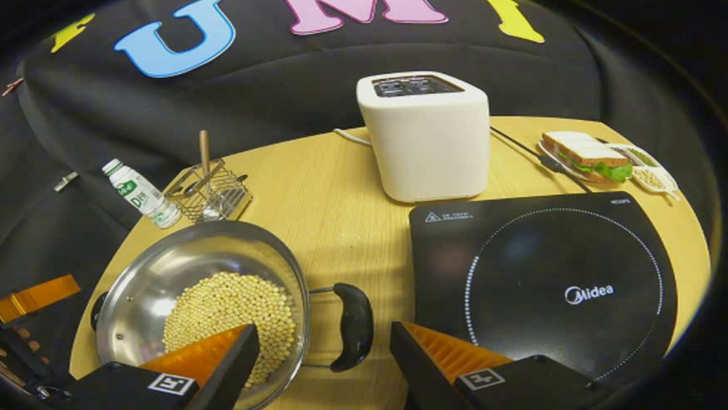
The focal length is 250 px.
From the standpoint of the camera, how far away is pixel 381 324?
0.621 ft

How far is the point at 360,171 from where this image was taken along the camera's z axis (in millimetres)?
372

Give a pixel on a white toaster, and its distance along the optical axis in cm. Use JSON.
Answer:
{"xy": [426, 134], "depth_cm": 22.2}

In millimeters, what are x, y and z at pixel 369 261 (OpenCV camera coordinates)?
(6, 63, 245)

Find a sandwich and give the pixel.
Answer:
(589, 156)

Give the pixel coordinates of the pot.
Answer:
[202,304]

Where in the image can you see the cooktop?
(548, 283)

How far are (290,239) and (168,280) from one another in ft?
0.541

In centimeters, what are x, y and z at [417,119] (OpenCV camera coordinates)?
(5.0, -8.8, 21.0)

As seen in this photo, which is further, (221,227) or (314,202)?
(314,202)

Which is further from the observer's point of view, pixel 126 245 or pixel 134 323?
pixel 126 245

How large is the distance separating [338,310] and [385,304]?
0.143ft

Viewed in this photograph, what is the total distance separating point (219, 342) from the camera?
9.3 cm

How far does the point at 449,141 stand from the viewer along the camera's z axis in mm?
227

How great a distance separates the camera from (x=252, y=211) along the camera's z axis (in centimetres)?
35.1

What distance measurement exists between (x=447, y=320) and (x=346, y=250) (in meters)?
0.145

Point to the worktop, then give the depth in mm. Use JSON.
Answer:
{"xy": [328, 208], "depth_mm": 320}

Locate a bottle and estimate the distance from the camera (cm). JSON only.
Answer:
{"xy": [144, 193], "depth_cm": 29.5}

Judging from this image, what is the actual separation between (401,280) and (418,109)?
0.176 m

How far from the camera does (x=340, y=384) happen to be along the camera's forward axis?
14.7cm

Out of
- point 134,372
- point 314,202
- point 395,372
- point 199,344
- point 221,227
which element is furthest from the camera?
point 314,202

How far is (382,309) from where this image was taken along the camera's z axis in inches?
7.92

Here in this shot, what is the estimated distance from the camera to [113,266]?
1.167 feet
